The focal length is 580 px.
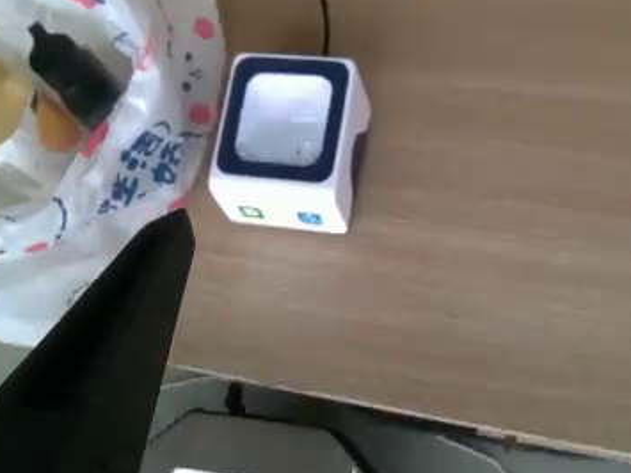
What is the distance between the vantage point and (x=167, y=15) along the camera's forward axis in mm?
457

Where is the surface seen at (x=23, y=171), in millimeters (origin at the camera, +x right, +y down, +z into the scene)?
(-191, -43, 405)

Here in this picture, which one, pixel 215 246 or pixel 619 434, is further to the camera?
pixel 215 246

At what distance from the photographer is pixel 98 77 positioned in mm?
401

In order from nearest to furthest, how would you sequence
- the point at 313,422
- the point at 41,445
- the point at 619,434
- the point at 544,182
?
the point at 41,445 → the point at 619,434 → the point at 544,182 → the point at 313,422

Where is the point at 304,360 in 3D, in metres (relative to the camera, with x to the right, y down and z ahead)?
(-0.006, 0.088, 0.414)

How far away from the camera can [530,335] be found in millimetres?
381

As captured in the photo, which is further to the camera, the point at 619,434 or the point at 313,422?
the point at 313,422

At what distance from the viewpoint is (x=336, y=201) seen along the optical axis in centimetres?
40.2

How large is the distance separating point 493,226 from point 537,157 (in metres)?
0.066

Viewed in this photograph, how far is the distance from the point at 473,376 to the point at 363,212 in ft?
0.482

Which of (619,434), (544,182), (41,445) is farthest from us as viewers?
(544,182)

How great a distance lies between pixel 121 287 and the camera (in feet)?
0.322

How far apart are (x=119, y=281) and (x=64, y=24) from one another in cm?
37.0

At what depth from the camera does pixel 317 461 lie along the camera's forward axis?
0.937 m

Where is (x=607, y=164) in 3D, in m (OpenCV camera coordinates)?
(0.216, -0.054, 0.410)

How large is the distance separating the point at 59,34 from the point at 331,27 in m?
0.224

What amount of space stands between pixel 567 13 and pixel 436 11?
109 millimetres

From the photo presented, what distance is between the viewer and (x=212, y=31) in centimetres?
49.4

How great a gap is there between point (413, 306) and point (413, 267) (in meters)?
0.029

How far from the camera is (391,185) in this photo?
1.465 feet

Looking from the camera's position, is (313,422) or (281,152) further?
(313,422)

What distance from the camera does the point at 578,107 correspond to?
43.2cm
